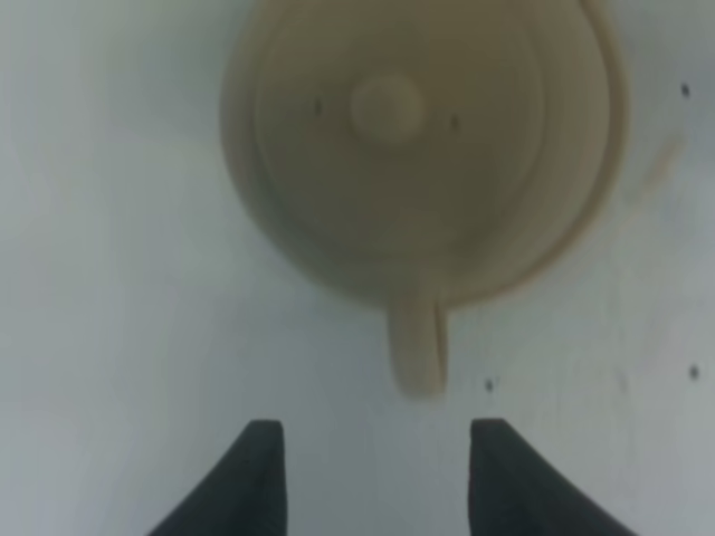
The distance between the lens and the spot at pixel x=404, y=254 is 21 centimetres.
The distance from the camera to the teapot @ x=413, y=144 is 21 centimetres.
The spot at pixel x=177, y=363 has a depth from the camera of 23 centimetres.
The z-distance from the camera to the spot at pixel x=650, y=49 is 19 centimetres.
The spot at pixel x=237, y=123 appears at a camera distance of 21 centimetres.
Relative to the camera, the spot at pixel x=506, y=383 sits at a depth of 21 centimetres.
